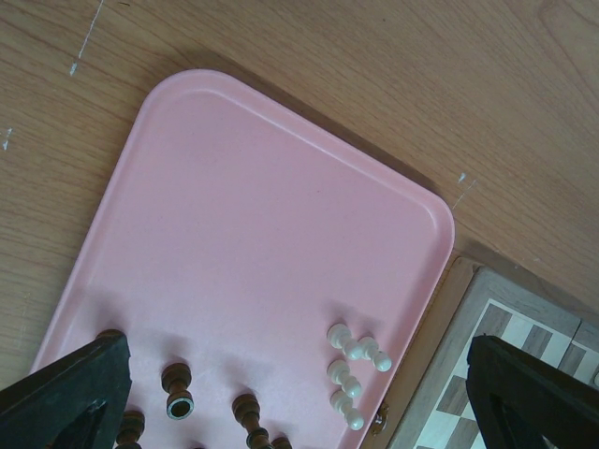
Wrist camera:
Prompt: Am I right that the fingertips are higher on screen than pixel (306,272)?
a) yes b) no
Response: b) no

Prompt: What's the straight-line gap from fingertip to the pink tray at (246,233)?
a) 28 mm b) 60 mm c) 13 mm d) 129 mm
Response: d) 129 mm

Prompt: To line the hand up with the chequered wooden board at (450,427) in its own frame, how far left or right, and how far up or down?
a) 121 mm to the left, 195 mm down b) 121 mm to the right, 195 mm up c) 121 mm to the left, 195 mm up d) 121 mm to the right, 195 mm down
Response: d) 121 mm to the right, 195 mm down

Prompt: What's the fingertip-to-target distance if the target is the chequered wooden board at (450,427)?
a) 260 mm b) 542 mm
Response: a) 260 mm

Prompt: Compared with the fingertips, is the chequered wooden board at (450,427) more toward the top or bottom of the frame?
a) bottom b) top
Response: a) bottom

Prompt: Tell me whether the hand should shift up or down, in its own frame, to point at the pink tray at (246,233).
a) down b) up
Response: a) down

